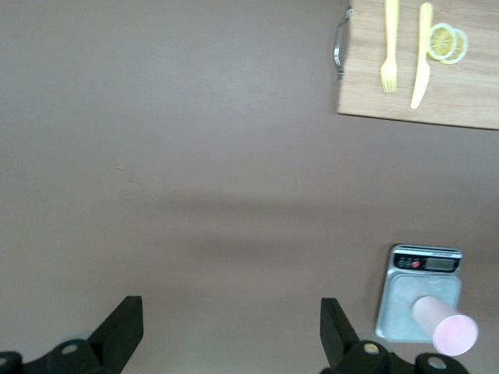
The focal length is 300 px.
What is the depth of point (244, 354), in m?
0.626
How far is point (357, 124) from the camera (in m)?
0.549
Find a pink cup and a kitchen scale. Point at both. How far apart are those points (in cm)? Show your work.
Pink cup: pixel (453, 330), depth ≈ 50.1 cm
Kitchen scale: pixel (422, 270), depth ≈ 58.6 cm
Gap across the image ≈ 7.8 cm
Depth gap = 58.6 − 50.1 = 8.5 cm
Straight-line distance = √(gap across the image² + depth gap²) = √(7.8² + 8.5²) = 11.5 cm
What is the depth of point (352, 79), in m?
0.526
